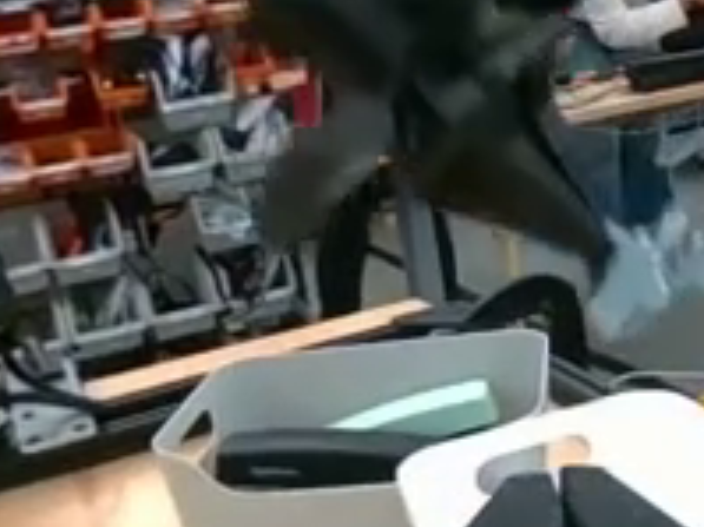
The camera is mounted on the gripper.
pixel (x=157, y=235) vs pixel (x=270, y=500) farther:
pixel (x=157, y=235)
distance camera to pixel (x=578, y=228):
409 millimeters
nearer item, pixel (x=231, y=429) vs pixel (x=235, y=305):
pixel (x=231, y=429)
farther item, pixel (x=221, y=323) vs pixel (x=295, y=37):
pixel (x=221, y=323)
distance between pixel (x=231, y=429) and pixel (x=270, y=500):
114 millimeters
